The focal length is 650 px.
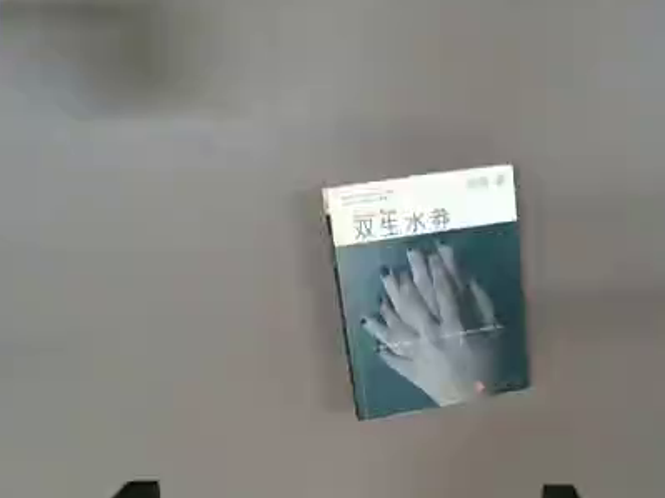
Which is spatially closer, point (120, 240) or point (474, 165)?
point (474, 165)

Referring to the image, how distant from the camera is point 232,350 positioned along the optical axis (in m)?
0.626

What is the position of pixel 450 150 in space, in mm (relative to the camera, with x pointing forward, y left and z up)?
(573, -106, 87)

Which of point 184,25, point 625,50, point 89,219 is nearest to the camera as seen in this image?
point 625,50

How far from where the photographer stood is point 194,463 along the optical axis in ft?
2.132

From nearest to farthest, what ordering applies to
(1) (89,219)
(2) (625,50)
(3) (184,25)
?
1. (2) (625,50)
2. (3) (184,25)
3. (1) (89,219)

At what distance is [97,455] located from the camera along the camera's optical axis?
2.163 feet

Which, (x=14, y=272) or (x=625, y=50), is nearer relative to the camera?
(x=625, y=50)

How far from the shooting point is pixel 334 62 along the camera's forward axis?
57.0 centimetres

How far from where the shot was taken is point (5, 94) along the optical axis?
1.989 feet

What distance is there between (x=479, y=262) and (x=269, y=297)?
0.648 feet

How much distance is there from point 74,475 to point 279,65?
1.490ft

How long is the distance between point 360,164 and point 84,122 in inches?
9.82

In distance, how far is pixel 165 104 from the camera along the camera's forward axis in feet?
1.943

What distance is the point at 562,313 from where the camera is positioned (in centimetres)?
58.7

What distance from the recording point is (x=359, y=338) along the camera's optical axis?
56.6cm

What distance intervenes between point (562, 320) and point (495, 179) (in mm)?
151

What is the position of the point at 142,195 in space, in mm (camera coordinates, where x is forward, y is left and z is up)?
(608, 171, 48)

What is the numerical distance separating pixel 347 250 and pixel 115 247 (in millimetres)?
223

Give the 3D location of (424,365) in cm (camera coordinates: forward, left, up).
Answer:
(57.4, -8.3, -10.5)

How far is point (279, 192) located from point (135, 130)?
138 mm

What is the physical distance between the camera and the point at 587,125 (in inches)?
21.84

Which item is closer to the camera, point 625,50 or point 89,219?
point 625,50
